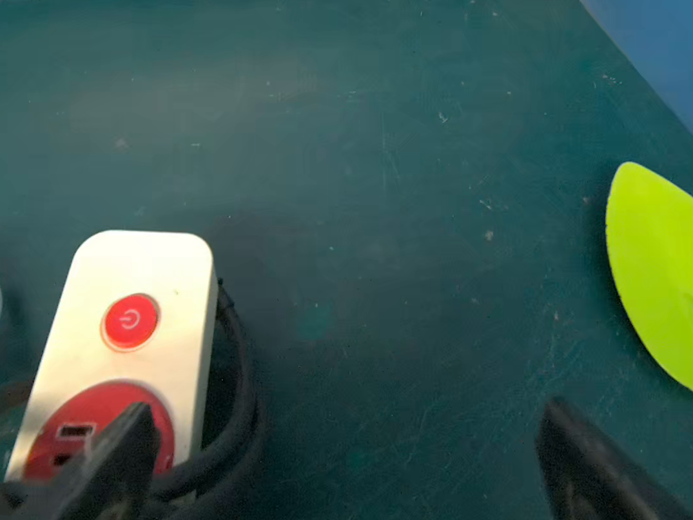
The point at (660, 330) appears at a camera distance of 7.7 in.
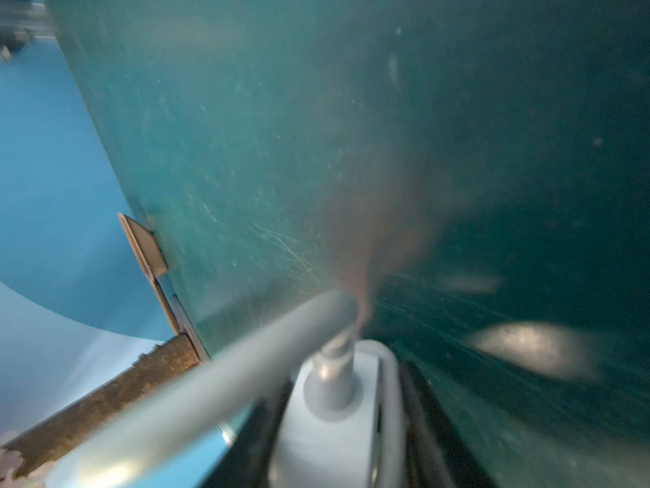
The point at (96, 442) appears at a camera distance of 2.6 in.
